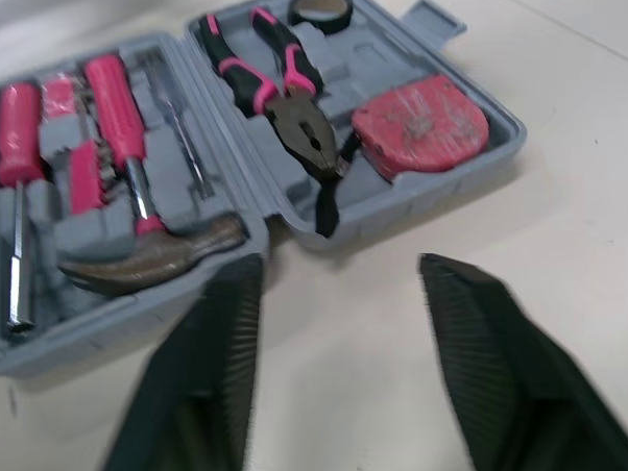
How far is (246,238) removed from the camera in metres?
0.164

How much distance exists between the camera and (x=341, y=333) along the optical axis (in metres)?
0.153

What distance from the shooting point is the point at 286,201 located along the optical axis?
0.573 feet

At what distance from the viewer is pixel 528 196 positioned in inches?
7.13

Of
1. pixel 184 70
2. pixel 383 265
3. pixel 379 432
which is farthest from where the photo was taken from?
pixel 184 70

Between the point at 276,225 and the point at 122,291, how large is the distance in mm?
69

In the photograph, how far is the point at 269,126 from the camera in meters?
0.204

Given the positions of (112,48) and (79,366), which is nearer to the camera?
(79,366)

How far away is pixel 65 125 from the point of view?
21.8 centimetres

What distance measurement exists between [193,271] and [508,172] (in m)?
0.147

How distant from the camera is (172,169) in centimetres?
19.3

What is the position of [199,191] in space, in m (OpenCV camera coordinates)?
(-0.052, -0.020, 0.185)

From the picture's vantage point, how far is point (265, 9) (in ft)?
0.877

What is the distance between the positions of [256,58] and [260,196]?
117 mm

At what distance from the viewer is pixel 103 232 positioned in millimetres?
174

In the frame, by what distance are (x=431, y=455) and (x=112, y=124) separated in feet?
0.683

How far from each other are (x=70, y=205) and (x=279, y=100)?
116 millimetres

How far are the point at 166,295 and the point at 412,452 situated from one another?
10.0cm

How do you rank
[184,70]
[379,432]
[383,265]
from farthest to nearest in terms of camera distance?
[184,70] → [383,265] → [379,432]

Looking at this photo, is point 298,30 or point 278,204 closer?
point 278,204

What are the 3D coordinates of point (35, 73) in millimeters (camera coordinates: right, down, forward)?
(-175, -102, 250)

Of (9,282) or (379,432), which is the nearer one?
(379,432)

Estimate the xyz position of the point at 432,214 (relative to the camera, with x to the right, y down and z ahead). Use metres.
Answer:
(0.052, -0.010, 0.179)
